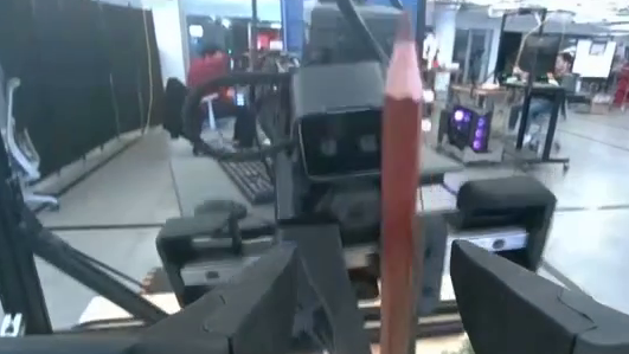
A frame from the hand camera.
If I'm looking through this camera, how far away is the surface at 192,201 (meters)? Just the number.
1.0
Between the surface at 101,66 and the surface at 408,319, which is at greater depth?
surface at 101,66
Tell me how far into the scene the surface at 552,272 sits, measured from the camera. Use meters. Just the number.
2.3
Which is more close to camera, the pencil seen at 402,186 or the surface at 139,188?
pencil seen at 402,186
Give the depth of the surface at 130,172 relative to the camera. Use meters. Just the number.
4.0
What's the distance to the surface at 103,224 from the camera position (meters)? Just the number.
2.9
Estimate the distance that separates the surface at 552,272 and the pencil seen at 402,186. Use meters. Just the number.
2.7
